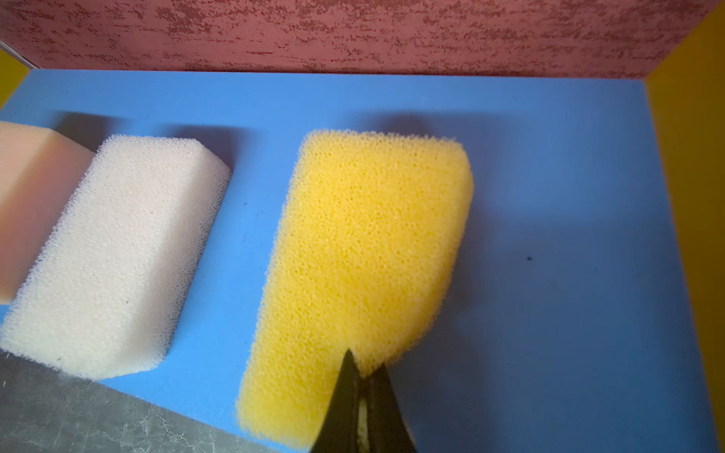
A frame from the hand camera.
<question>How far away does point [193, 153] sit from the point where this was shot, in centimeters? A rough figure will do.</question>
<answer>Maybe 14 centimeters.</answer>
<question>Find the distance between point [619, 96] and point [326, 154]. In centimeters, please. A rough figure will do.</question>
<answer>I'd say 16 centimeters.</answer>
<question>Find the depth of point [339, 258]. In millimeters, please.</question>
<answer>I'd estimate 98 millimeters.</answer>
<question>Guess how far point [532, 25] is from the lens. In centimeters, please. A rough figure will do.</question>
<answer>That's 23 centimeters.</answer>
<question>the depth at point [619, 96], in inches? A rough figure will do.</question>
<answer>5 inches, roughly.</answer>
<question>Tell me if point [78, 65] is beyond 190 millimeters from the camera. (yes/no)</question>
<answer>Yes</answer>
